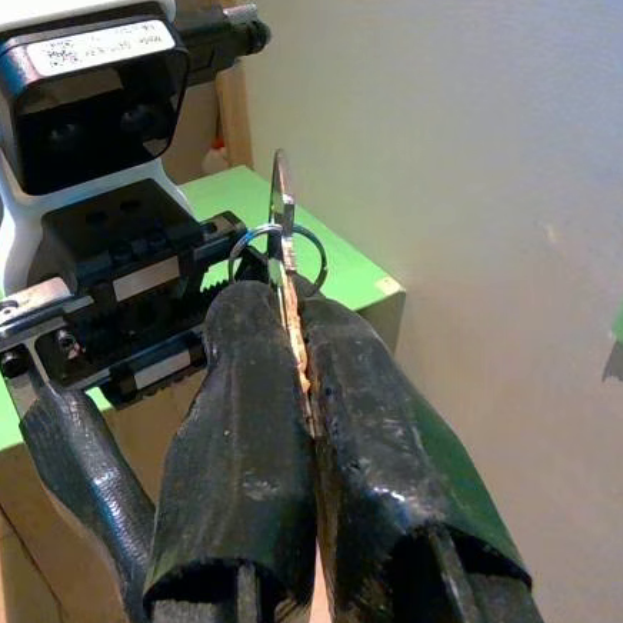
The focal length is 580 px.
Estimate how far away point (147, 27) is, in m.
0.12
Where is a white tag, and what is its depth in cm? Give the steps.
Position in the image: (66, 55)
Endpoints: (31, 61), (168, 33)
Size in the image = sqrt((168 - 31)^2 + (61 - 33)^2) = 140 px
Real size ≈ 2.9 cm
Distance = focal length * real size / size in the image = 580 * 2.9 / 140 = 12.0 cm
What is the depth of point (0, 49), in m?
0.12
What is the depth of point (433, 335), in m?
0.67
